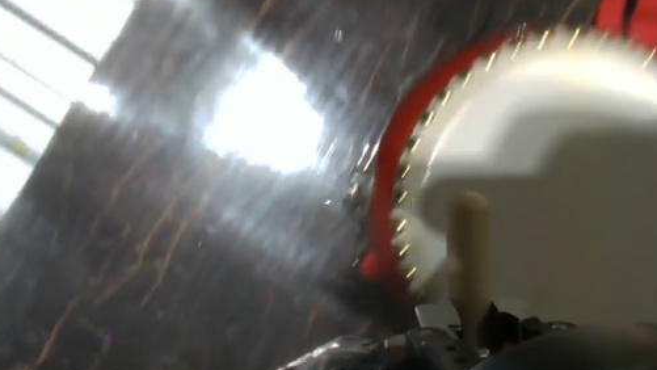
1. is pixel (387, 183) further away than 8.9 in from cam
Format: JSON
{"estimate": true}
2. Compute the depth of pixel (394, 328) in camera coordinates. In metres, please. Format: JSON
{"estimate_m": 0.388}
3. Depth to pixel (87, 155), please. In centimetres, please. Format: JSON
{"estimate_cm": 38.3}
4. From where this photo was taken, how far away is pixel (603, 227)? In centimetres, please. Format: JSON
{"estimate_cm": 27.0}
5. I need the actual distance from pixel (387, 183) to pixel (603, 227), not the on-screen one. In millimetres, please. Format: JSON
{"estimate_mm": 103}
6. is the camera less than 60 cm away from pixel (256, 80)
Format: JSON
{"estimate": true}
